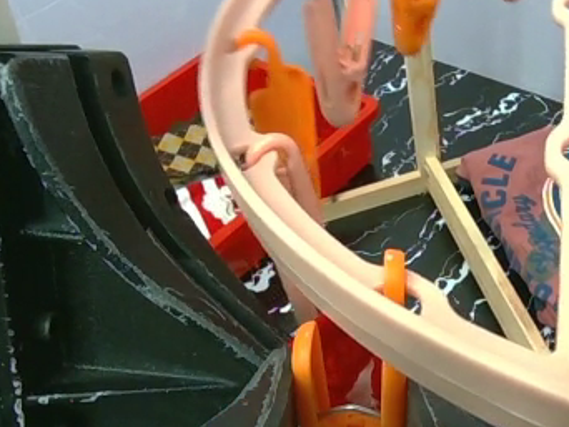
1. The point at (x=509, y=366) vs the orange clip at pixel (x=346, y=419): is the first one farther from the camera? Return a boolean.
False
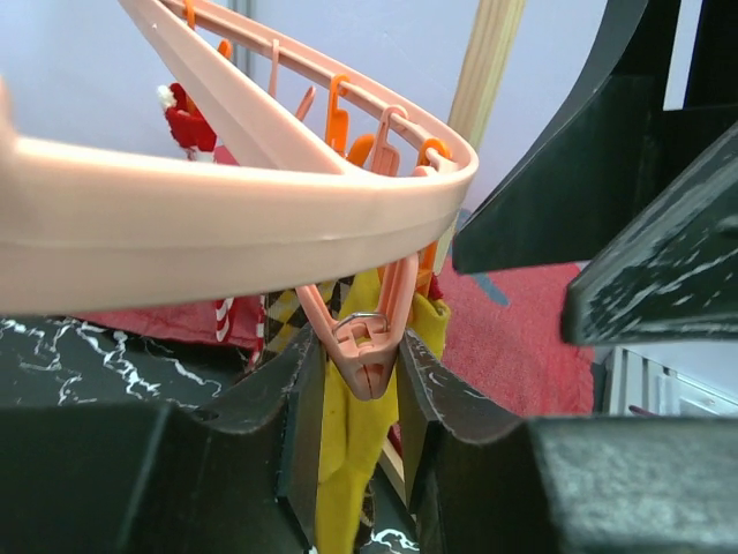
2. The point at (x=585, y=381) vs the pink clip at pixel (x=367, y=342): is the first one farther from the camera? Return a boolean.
True
